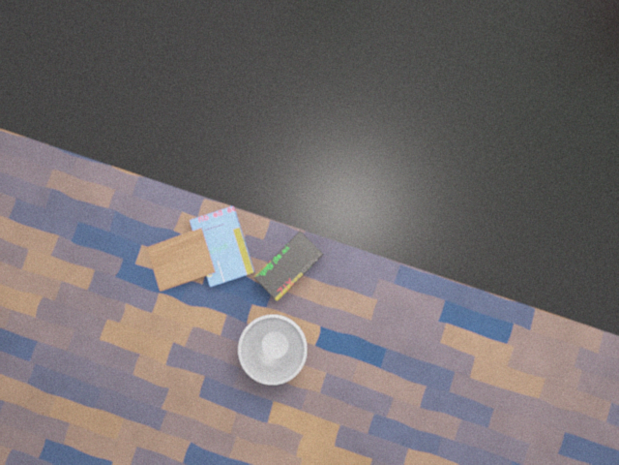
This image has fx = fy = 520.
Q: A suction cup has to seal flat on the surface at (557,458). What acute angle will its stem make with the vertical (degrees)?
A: 0
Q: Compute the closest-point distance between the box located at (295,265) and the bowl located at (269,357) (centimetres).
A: 2
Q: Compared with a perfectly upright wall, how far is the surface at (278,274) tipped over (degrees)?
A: 90
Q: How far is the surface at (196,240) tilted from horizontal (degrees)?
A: 11
